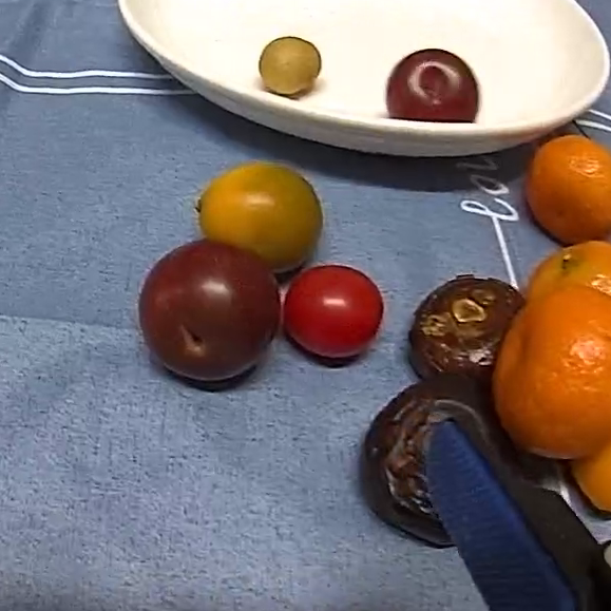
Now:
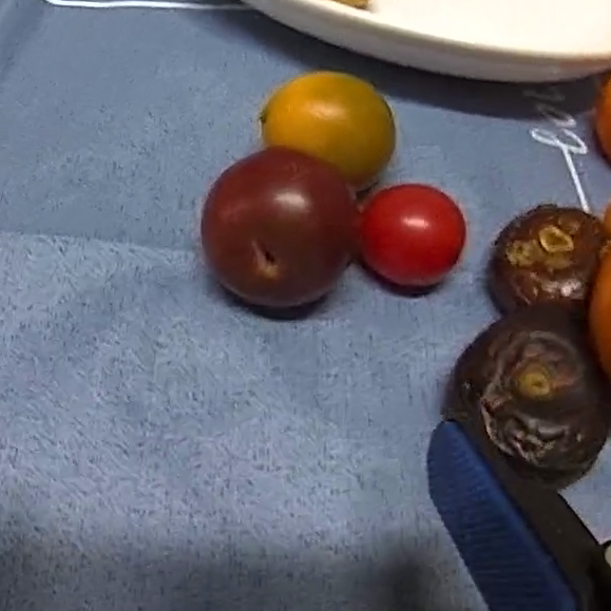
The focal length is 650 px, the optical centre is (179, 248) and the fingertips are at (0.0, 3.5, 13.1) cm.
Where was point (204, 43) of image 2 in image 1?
[156, 129]
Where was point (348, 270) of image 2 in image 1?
[275, 345]
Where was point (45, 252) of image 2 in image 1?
[7, 331]
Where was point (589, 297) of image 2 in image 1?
[493, 365]
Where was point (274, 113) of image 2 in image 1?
[209, 204]
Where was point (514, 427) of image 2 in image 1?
[414, 485]
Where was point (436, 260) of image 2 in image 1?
[354, 335]
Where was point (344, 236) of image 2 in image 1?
[264, 319]
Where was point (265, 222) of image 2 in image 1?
[191, 308]
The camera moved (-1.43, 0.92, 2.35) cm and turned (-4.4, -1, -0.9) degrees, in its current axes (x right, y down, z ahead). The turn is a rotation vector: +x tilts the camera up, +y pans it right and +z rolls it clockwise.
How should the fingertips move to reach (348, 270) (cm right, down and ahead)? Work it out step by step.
Match in image 1: (275, 345)
Lens distortion: small
Without the rotation = (275, 345) rotated by (4.4, 1, 0.9) degrees = (285, 296)
Parallax in x = 285 - 348 = -63 px
Pixels from centre = 285 - 179 = 106 px
Depth = (focal length × move right - pixels from centre × move ahead) / parallax = (650 × (-1.43) - 106 × 2.35) / (-63) = (-929.5 - 249.1) / (-63) = -1178.6 / (-63) = 18.7 cm
Right of the camera ≈ 5.0 cm
Down from the camera ≈ 0.7 cm
From the fingertips = (right, down, depth) - fingertips = (5.0, 0.7, 18.7) - (0.0, 3.5, 13.1) = (5.0, -2.8, 5.6) cm
Between the fingers? no
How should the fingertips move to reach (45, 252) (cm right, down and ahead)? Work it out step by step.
Match in image 1: (7, 331)
Lens distortion: too large to triangulate
Depth by eye ≈ 18.6 cm
Right of the camera = (x - centre x) × depth / focal length = (45 - 179) × 18.6 / 650 = -3.8 cm
Down from the camera = (y - centre y) × depth / focal length = (252 - 248) × 18.6 / 650 = 0.1 cm
From the fingertips = (right, down, depth) - fingertips = (-3.8, 0.1, 18.6) - (0.0, 3.5, 13.1) = (-3.8, -3.4, 5.5) cm
Between the fingers? no
